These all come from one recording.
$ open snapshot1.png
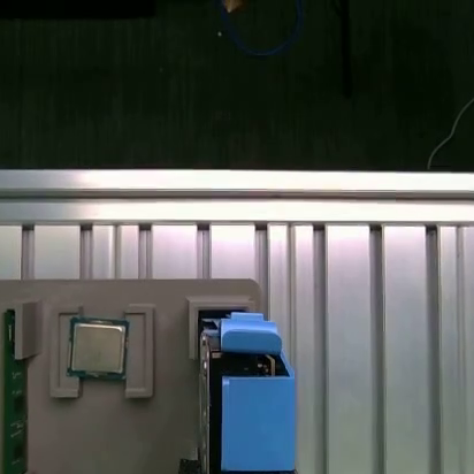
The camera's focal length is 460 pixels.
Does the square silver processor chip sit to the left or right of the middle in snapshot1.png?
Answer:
left
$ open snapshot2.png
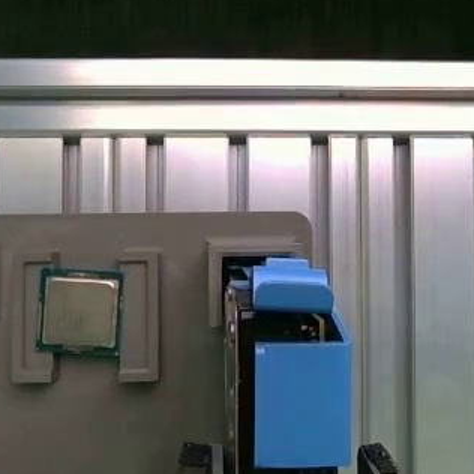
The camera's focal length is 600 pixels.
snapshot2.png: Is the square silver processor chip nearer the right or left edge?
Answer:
left
